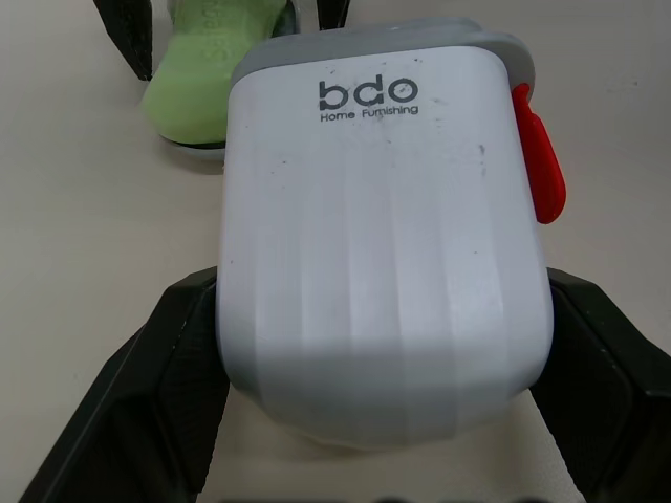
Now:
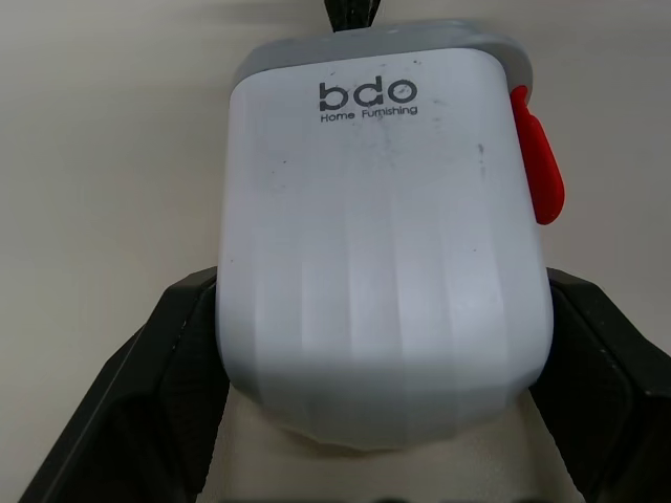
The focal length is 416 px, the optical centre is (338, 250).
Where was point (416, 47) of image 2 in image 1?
moved
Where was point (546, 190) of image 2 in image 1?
on the gripper
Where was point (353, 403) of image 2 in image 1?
moved
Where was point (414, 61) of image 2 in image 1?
moved
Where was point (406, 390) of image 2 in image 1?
moved
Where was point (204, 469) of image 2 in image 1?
on the gripper
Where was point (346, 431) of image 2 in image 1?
on the gripper
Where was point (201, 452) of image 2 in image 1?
on the gripper
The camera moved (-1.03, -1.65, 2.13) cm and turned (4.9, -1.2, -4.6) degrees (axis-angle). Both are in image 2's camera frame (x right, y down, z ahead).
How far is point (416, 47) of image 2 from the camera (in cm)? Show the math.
Same point in image 1: it moved, so can't triangulate
Estimated depth ≈ 8.3 cm
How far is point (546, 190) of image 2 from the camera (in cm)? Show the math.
Same point in image 1: it moves with the camera, so can't triangulate
Estimated depth ≈ 8.9 cm
